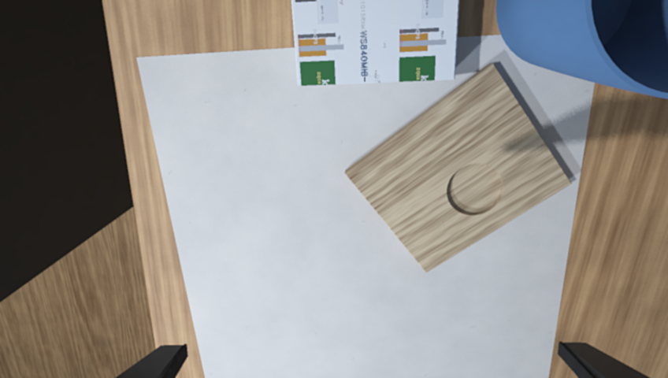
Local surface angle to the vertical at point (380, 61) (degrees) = 90 deg
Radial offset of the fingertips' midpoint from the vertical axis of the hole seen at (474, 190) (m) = 0.077 m
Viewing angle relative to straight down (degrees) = 20 deg
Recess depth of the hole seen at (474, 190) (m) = 0.005 m
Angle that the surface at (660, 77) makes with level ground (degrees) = 88 deg
